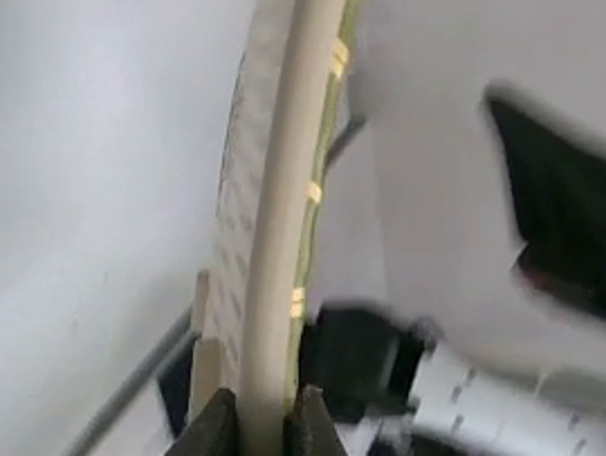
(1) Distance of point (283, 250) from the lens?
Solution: 12.1 cm
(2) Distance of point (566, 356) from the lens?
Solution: 93.7 cm
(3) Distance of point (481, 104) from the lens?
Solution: 82.2 cm
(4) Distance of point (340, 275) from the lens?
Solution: 87.2 cm
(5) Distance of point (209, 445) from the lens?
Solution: 11.1 cm
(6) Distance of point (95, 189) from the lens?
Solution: 52.8 cm
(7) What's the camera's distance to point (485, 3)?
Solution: 76.9 cm
